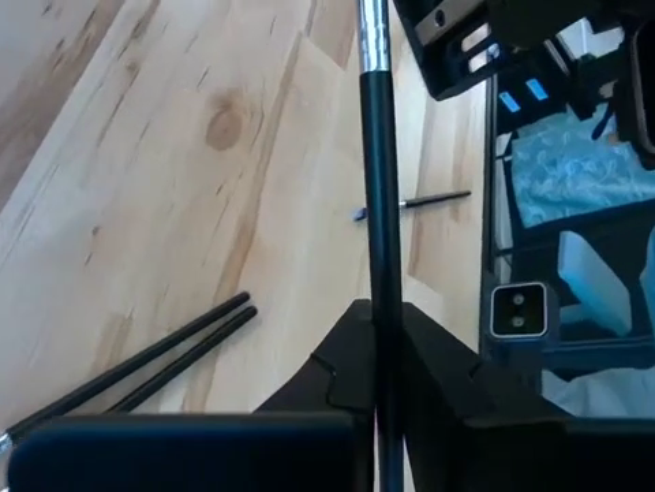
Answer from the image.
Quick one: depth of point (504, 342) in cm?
33.8
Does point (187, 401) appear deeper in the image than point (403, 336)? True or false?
True.
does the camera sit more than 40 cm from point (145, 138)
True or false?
False.
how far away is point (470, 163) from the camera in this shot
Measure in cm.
42.2
